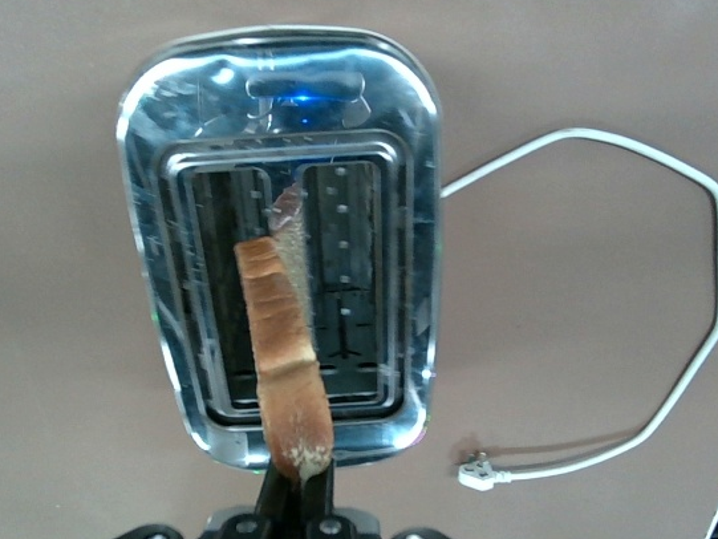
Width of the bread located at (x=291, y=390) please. 1.8 cm
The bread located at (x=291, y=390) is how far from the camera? 15.1 cm
